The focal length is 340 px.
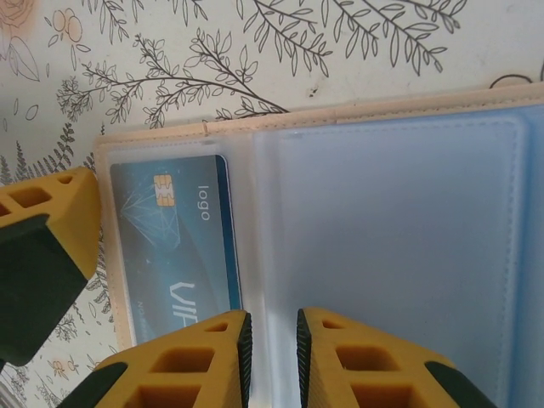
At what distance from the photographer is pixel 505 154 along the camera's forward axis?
70mm

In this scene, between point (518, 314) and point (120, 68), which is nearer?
point (518, 314)

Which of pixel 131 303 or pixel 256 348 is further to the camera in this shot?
pixel 131 303

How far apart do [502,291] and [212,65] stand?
0.101 metres

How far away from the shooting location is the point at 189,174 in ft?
0.377

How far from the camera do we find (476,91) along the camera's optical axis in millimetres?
75

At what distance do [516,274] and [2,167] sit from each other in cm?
23.0

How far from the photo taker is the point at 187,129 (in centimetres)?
11.6

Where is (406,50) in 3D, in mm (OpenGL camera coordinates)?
(32, 37, -81)

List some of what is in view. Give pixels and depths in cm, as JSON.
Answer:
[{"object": "tan card holder", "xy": [340, 115], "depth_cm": 9.1}]

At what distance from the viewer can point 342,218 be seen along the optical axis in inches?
3.54

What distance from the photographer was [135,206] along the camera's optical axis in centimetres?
13.1

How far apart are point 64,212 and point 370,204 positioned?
0.310 ft

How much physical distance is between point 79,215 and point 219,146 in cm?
5.6

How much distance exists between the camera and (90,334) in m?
0.170

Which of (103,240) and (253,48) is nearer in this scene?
(253,48)

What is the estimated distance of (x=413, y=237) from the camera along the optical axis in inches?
3.24

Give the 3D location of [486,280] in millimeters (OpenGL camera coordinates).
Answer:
(49, -18, -76)
